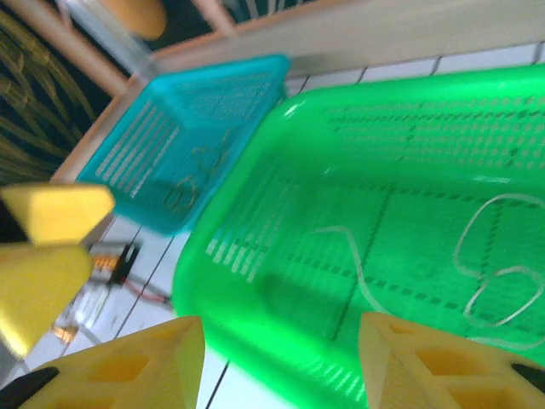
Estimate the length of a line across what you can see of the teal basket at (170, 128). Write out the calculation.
True size ≈ 25.7 cm
Edges: (125, 216), (230, 63)
Size in pixels = √((230 - 125)² + (216 - 63)²) = 186 px
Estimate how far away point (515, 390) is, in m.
0.06
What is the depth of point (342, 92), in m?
0.32
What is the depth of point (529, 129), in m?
0.25
